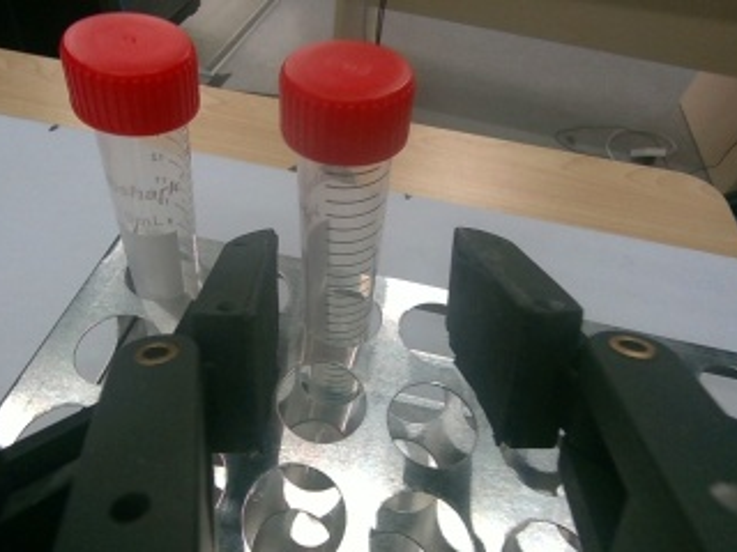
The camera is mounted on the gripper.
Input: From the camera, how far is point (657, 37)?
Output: 1253 mm
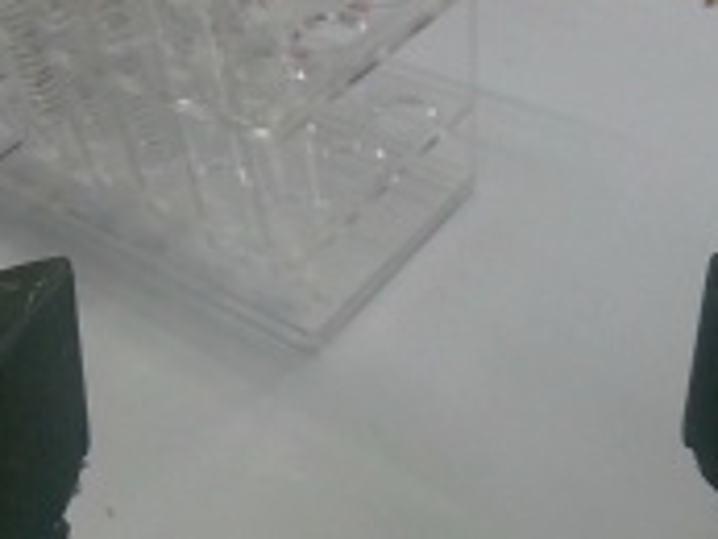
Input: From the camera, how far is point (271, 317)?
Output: 251 mm
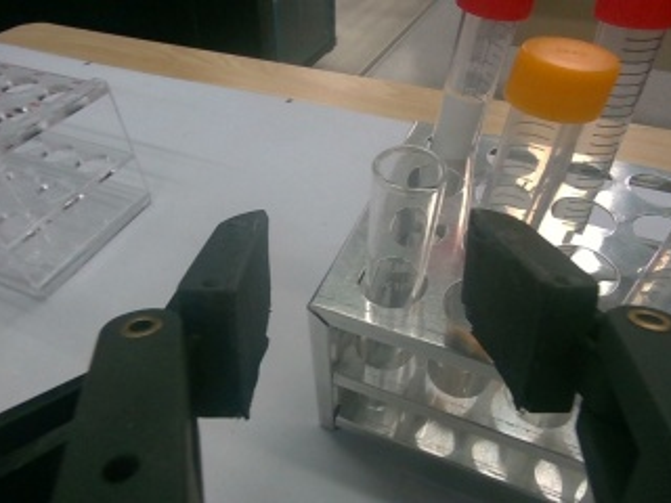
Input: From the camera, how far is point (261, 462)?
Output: 161 mm
